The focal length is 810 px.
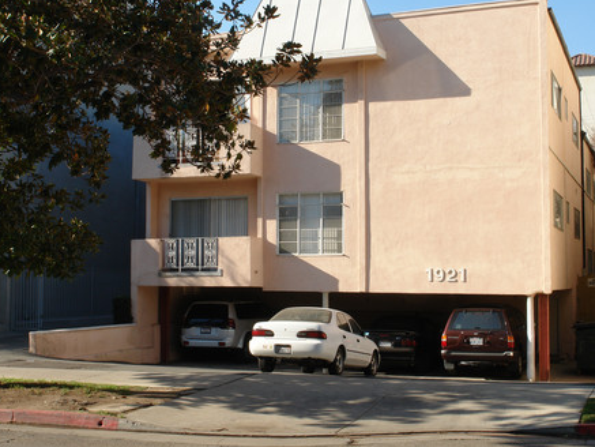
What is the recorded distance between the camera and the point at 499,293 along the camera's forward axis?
66.6 feet

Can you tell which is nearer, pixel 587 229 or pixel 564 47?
pixel 564 47

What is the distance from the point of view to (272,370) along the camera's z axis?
17.0m

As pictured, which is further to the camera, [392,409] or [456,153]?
[456,153]

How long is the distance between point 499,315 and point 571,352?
8.53 meters

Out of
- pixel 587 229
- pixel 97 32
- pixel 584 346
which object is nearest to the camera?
pixel 97 32

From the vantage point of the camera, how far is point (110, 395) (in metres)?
12.2

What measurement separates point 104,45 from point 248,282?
39.1 feet

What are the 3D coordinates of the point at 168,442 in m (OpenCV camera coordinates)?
(-1.52, 2.56, 9.56)

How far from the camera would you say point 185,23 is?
11.6 meters

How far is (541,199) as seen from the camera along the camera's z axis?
65.7ft

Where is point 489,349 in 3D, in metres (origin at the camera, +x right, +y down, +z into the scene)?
(4.33, 2.84, 18.10)

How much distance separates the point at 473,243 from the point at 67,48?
43.4ft

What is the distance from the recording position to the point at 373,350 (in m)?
18.5

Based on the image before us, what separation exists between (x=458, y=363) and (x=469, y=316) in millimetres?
1100

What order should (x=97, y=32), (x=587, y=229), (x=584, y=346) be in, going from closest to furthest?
(x=97, y=32) → (x=584, y=346) → (x=587, y=229)

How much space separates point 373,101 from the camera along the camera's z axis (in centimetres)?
2166

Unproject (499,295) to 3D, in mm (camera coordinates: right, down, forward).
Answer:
(5507, 1952, 21882)

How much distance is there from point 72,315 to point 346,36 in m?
13.6

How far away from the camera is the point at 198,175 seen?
905 inches

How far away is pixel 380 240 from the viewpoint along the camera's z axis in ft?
70.9

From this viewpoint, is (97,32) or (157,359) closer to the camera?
(97,32)

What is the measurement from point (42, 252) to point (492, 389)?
7.27 metres
